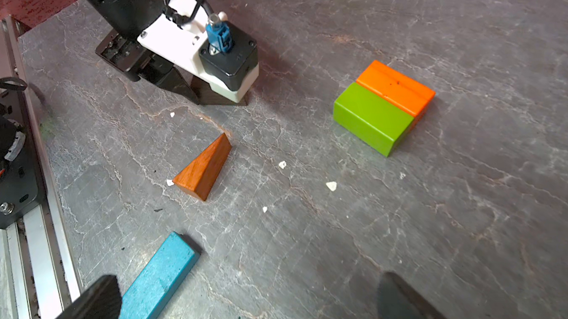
**Question:** How long is the green block at pixel <373, 119>, as best you can tell?
[A] 10 centimeters
[B] 4 centimeters
[C] 16 centimeters
[D] 6 centimeters
**Answer:** D

**Question:** Give me the width of the orange block at pixel <390, 84>, please. A rough figure will do.
**Answer:** 3 centimeters

**Question:** The orange block at pixel <390, 84>: how long?
[A] 2 centimeters
[B] 6 centimeters
[C] 1 centimeter
[D] 3 centimeters
**Answer:** B

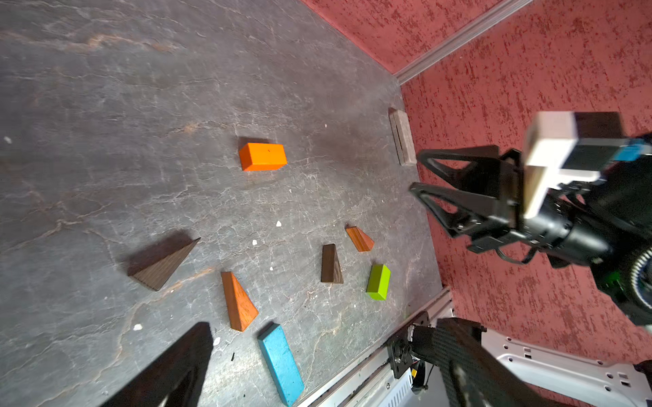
**Question:** How long is the short orange block at pixel <261, 157>, as best you can tell?
[A] 6 centimeters
[B] 12 centimeters
**Answer:** A

